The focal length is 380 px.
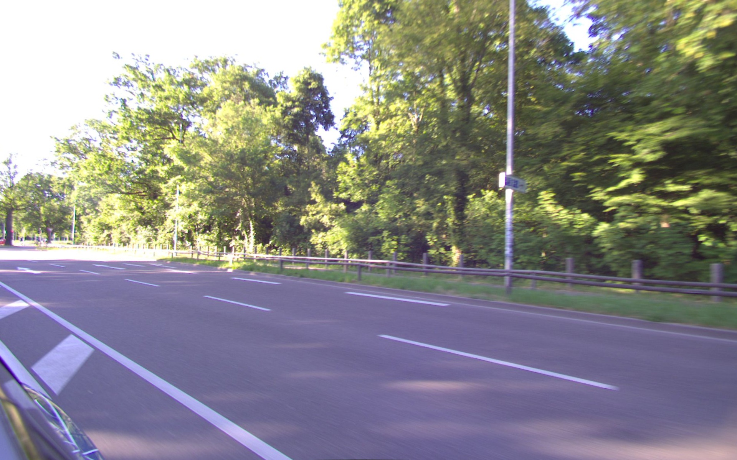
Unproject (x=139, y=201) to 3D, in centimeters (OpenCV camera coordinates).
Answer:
(-3013, -354, 5163)

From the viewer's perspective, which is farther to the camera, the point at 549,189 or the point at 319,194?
the point at 319,194

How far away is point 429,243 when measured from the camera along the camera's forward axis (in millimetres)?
18825

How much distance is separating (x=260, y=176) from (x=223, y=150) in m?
4.36

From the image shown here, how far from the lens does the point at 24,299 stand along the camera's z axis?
9113mm

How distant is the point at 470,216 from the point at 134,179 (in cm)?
3655

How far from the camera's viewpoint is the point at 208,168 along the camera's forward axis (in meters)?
26.9

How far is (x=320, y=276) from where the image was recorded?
13148 millimetres

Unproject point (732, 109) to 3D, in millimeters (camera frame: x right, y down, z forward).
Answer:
(8813, -2776, 9140)

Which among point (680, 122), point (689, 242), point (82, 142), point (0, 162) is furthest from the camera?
point (0, 162)

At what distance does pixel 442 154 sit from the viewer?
56.6 ft

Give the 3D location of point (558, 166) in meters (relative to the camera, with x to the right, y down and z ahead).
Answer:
(6.24, -1.94, 12.20)

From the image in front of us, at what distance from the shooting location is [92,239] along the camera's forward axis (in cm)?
5278

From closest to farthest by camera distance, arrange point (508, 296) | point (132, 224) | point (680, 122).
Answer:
1. point (508, 296)
2. point (680, 122)
3. point (132, 224)

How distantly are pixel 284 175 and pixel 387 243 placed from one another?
17445 millimetres

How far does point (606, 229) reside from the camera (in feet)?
36.1

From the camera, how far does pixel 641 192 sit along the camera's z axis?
36.0ft

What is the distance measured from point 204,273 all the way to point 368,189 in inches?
516

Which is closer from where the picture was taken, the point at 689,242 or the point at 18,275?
the point at 689,242

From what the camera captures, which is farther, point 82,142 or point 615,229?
point 82,142

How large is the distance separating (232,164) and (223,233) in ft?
44.7

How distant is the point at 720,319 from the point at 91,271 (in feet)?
68.2

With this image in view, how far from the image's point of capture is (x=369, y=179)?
74.9ft
